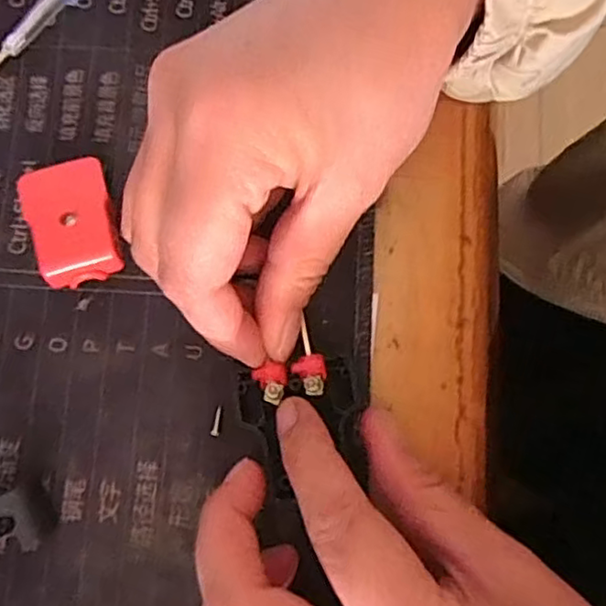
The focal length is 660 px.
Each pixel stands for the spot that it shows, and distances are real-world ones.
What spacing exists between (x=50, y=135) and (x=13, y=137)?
0.045 ft

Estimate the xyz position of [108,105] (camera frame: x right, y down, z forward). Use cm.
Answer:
(-7.1, -7.2, 23.6)

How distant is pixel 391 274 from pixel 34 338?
0.125 m

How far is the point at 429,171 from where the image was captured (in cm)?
24.0

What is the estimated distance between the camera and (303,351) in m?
0.213

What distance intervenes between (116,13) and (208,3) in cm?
3.4

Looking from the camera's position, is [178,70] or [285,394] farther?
[285,394]

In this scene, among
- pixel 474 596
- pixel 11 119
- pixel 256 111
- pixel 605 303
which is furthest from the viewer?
pixel 605 303

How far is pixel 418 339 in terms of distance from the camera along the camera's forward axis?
9.09 inches

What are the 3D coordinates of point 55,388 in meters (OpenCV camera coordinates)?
(-0.083, 0.029, 0.217)

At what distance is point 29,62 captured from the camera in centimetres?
23.8

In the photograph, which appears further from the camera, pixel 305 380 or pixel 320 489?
pixel 305 380

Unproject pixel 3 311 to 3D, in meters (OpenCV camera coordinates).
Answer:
(-0.103, 0.003, 0.221)

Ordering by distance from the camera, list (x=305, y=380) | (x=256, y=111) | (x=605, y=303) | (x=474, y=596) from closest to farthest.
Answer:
1. (x=256, y=111)
2. (x=474, y=596)
3. (x=305, y=380)
4. (x=605, y=303)

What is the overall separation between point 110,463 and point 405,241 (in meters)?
0.127

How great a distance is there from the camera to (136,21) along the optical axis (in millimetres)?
243

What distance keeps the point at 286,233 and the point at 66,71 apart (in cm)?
11.2

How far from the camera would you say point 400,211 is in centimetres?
23.6

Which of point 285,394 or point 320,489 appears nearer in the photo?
point 320,489

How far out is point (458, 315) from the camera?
0.235 metres

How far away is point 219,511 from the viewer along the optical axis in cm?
18.3

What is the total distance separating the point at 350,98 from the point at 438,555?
0.130m

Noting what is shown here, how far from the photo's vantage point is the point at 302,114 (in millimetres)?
160
